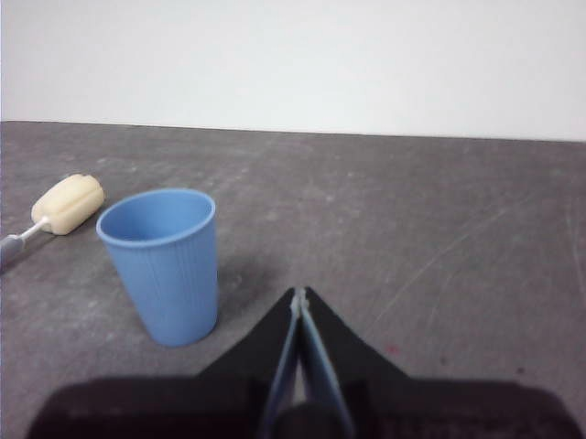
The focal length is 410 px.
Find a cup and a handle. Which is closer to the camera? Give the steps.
Cup: pixel (149, 228), depth ≈ 32.9 cm
Handle: pixel (11, 244), depth ≈ 43.0 cm
Compare the depths: 32.9 < 43.0
Closer to the camera: cup
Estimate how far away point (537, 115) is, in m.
0.691
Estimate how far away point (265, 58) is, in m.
0.747
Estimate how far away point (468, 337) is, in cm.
32.3
